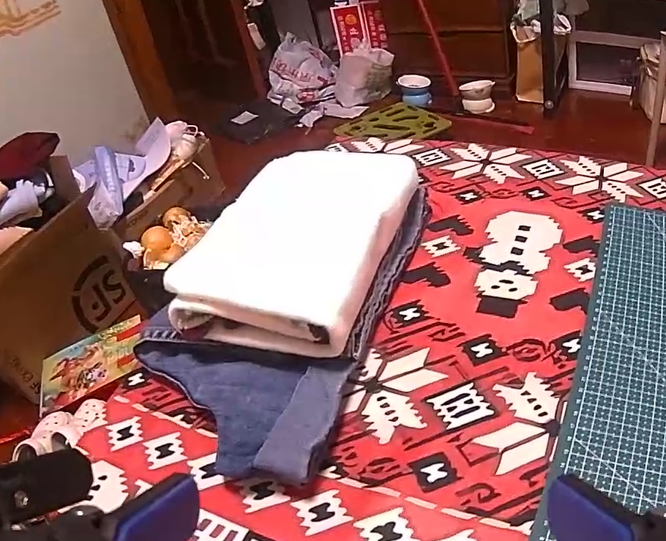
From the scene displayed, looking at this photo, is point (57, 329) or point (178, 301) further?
point (57, 329)

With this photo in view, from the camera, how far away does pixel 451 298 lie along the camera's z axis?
441 mm

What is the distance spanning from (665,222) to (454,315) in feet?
0.81

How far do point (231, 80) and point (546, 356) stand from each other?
94.00 inches

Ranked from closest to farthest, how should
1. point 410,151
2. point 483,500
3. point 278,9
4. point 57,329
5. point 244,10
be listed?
1. point 483,500
2. point 410,151
3. point 57,329
4. point 244,10
5. point 278,9

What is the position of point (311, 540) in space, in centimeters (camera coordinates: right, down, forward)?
(-1.5, 16.3, 30.2)

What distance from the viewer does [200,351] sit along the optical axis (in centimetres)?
43.2

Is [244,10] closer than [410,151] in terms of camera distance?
No

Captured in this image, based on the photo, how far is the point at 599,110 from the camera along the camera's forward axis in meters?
1.78

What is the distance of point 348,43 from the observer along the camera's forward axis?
220.3 cm

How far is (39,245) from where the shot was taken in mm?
1108

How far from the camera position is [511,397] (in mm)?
353

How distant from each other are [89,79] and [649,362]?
5.938 feet

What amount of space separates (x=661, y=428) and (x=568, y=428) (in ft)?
0.22

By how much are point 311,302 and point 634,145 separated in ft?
5.30

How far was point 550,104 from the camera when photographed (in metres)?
1.74

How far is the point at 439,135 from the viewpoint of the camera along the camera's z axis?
5.842 feet

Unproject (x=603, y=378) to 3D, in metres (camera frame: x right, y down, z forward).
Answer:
(0.190, 0.072, 0.344)

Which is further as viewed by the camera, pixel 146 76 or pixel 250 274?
pixel 146 76

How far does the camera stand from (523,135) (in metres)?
1.71

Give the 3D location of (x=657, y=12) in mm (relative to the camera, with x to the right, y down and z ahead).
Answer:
(1179, -1028, 1617)

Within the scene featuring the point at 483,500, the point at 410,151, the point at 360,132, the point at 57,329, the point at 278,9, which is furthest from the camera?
the point at 278,9

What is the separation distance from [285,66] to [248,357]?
2.06 meters
